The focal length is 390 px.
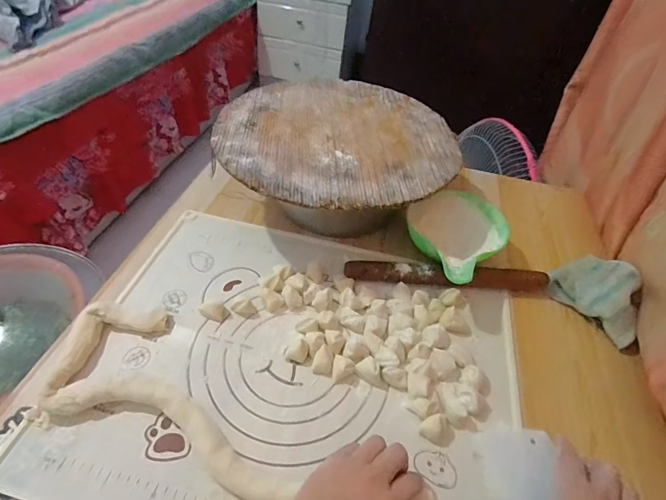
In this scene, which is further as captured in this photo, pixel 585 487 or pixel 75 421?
pixel 75 421

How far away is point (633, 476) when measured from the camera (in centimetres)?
40.5

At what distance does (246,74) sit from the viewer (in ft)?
6.331

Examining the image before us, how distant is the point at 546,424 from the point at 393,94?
0.554 m

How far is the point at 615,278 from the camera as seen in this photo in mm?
537

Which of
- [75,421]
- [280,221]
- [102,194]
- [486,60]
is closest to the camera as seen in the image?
[75,421]

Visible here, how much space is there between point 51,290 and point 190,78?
1.071 m

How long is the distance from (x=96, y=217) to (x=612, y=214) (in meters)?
1.294

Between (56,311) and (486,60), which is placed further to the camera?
(486,60)

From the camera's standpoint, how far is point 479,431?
420 millimetres

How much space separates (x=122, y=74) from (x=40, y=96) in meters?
0.288

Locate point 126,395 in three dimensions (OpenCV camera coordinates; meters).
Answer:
(-0.208, 0.146, 0.384)

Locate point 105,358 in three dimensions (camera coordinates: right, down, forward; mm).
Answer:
(-261, 125, 437)

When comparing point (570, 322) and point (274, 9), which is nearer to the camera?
point (570, 322)

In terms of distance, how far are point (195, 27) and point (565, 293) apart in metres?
1.478

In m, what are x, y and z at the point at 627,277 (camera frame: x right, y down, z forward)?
(0.397, 0.037, 0.536)

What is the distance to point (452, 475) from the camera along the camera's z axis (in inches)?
15.25

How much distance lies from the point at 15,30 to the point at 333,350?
1266 millimetres

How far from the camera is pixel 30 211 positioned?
94.5 cm

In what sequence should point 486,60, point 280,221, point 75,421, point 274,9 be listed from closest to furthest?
point 75,421, point 280,221, point 486,60, point 274,9

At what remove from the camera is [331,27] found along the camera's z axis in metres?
1.812

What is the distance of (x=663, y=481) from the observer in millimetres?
404

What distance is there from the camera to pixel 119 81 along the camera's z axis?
1.104 m
